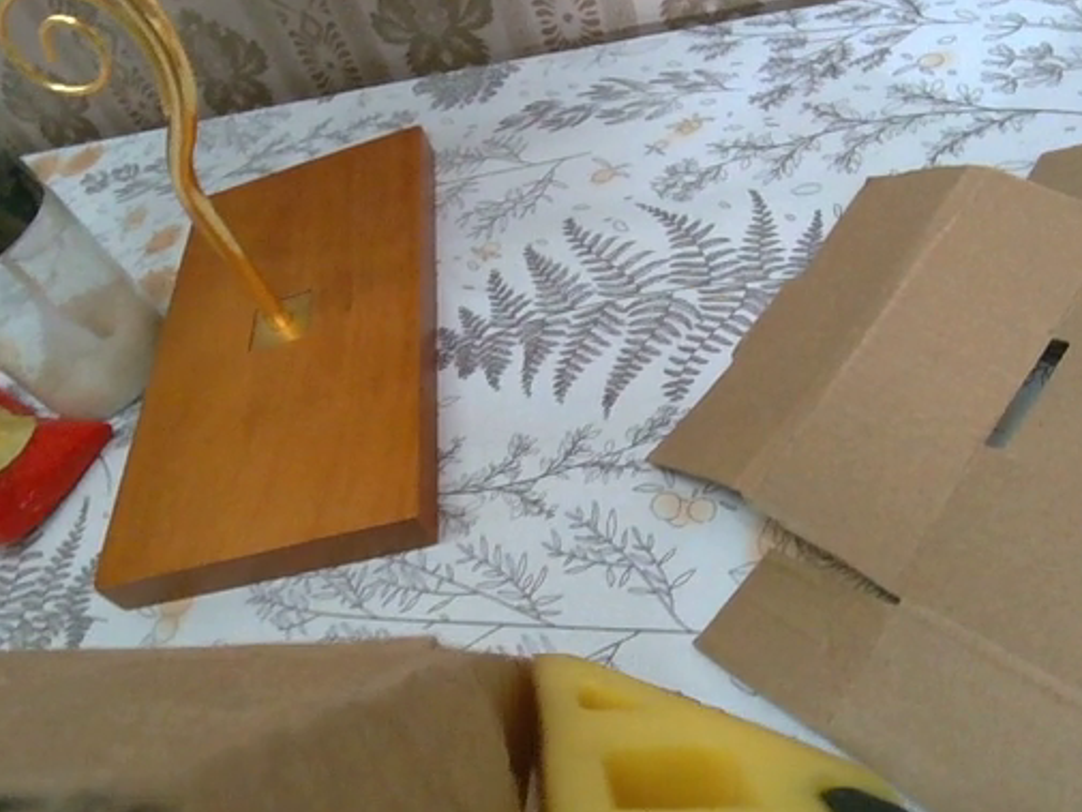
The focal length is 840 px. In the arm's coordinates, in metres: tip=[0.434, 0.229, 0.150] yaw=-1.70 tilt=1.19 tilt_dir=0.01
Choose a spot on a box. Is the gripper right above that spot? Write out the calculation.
Box: pixel (943, 408)
Spot straight below the gripper: below the image
Error right in the image ≈ 0.087 m
Error up in the image ≈ 0.107 m
Image right, in the arm's axes = (cos(yaw), sin(yaw)) = (cos(-1.70), sin(-1.70)) = (-0.129, -0.992)
Image up, in the arm's axes = (-sin(yaw), cos(yaw)) = (0.992, -0.129)
Move = error right × image right + error up × image up = 0.087 × (-0.129, -0.992) + 0.107 × (0.992, -0.129) = (0.095, -0.100) m
Goal = tip + move = (0.434, 0.229) + (0.095, -0.100) = (0.529, 0.129) m
Distance to move = √(0.095² + (-0.100)²) = 0.138 m
Lined up (within 0.02 m)? 0.138 ≥ 0.02, so no
